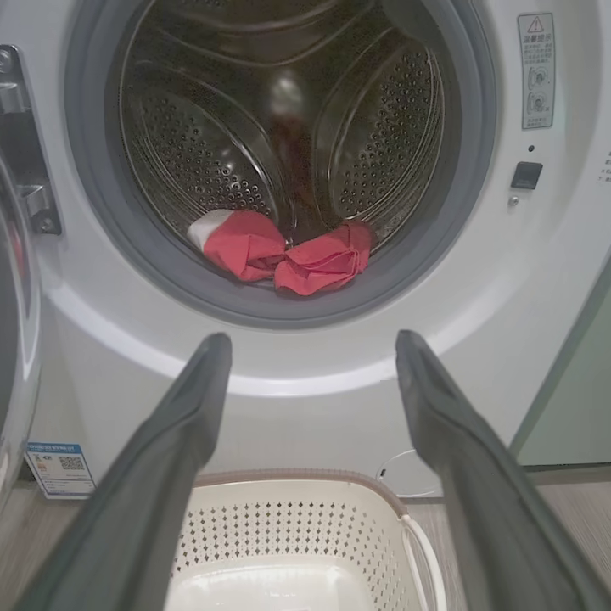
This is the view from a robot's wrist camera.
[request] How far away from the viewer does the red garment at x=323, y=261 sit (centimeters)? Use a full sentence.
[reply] The red garment at x=323, y=261 lies at roughly 46.6 centimeters from the camera.
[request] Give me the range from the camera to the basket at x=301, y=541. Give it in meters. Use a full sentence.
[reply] From where the picture was taken, the basket at x=301, y=541 is about 0.542 meters away.
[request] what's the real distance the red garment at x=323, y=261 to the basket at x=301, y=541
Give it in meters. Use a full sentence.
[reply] A straight line from the red garment at x=323, y=261 to the basket at x=301, y=541 would be 0.365 meters long.
